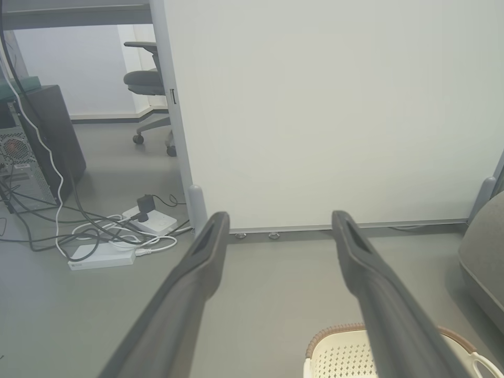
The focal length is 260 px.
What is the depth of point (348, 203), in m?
0.847
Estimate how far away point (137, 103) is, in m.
2.536
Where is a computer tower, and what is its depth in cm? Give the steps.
Location: (13, 153)
Endpoints: (8, 99), (46, 207)
Size in pixels = √((46 - 8)² + (207 - 99)²) = 114 px
Real size ≈ 45.3 cm
Depth = focal length × real size / size in pixels = 260 × 45.3 / 114 = 103.3 cm
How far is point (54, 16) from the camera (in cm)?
72.1
